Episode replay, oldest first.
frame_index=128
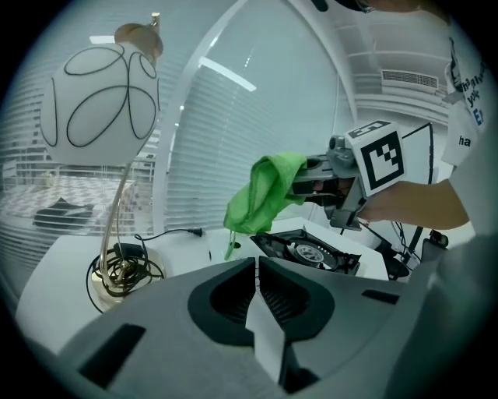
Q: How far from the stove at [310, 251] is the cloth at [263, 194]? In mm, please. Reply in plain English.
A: From the cloth at [263, 194] to the stove at [310, 251] it is 229 millimeters.
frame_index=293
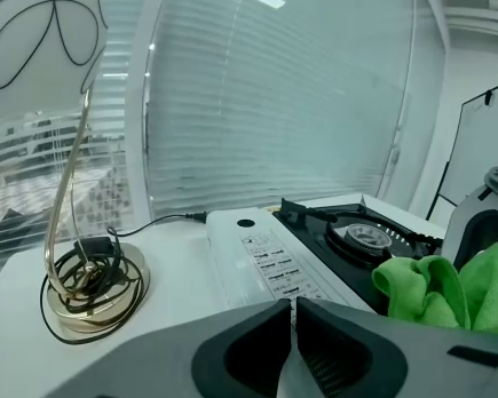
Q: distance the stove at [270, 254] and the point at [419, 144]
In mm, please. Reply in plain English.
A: The distance separating the stove at [270, 254] and the point at [419, 144] is roughly 1487 millimeters.
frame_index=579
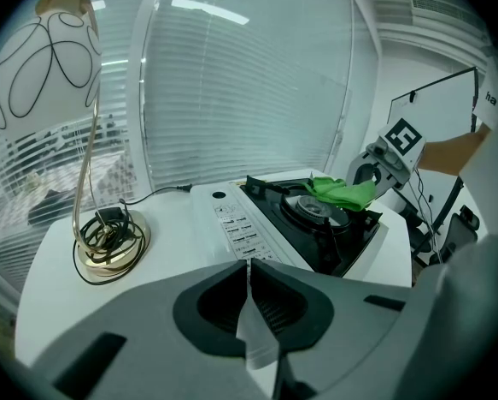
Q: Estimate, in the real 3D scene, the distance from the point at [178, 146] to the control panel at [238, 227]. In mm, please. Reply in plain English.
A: A straight line from the point at [178, 146] to the control panel at [238, 227] would be 320 millimeters long.
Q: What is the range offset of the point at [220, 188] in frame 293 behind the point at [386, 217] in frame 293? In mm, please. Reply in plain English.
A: The range offset of the point at [220, 188] in frame 293 beyond the point at [386, 217] in frame 293 is 192 millimeters.
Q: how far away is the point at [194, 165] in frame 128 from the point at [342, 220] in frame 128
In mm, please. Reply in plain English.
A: Taking depth into account, the point at [342, 220] in frame 128 and the point at [194, 165] in frame 128 are 400 millimeters apart.
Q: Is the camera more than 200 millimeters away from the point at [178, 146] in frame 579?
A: Yes
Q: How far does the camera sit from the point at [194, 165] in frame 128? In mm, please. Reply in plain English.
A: The distance from the camera to the point at [194, 165] in frame 128 is 344 millimeters.
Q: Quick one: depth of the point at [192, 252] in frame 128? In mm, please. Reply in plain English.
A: From where the picture was taken, the point at [192, 252] in frame 128 is about 274 millimeters away.
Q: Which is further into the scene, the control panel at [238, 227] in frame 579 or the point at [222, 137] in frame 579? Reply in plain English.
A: When the control panel at [238, 227] in frame 579 and the point at [222, 137] in frame 579 are compared by camera distance, the farther is the point at [222, 137] in frame 579.
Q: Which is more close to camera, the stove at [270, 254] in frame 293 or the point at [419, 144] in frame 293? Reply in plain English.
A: Between the stove at [270, 254] in frame 293 and the point at [419, 144] in frame 293, the one more in the foreground is the stove at [270, 254] in frame 293.
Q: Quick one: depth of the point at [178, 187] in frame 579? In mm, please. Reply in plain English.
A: The estimated depth of the point at [178, 187] in frame 579 from the camera is 347 millimeters.
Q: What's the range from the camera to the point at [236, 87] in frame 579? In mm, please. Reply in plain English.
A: From the lens, the point at [236, 87] in frame 579 is about 318 millimeters away.
